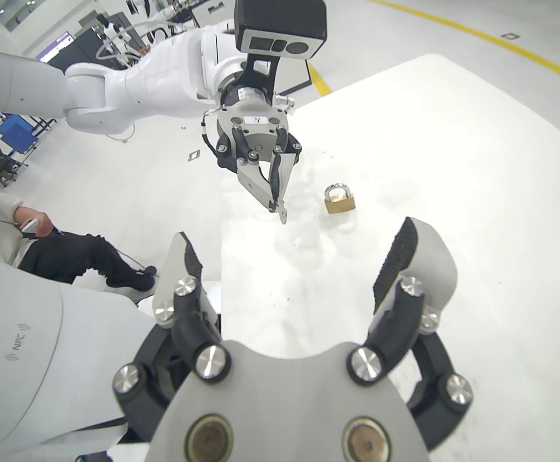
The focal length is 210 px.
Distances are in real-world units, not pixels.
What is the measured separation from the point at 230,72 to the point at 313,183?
227 mm

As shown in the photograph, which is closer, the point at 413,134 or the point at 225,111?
the point at 225,111

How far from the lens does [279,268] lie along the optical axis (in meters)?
0.330

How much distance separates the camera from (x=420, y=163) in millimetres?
338

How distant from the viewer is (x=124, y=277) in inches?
44.29

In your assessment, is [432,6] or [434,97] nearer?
[434,97]

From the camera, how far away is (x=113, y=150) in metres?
2.990

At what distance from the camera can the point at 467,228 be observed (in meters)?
0.262

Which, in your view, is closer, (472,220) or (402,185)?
(472,220)

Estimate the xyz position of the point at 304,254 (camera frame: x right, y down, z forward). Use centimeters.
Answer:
(3.2, 4.9, 32.6)

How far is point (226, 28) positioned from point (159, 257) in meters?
1.555

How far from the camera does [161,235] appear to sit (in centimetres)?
159.5

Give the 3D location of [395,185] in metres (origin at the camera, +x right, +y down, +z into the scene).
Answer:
(0.179, -0.061, 0.332)

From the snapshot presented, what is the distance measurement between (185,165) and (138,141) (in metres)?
1.488

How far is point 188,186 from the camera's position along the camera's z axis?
181.9 cm

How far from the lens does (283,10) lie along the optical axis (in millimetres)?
136

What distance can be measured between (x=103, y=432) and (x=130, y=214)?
6.862 feet

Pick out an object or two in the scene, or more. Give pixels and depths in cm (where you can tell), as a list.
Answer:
- small brass padlock (338, 199): 32.4 cm
- thin metal key (283, 215)
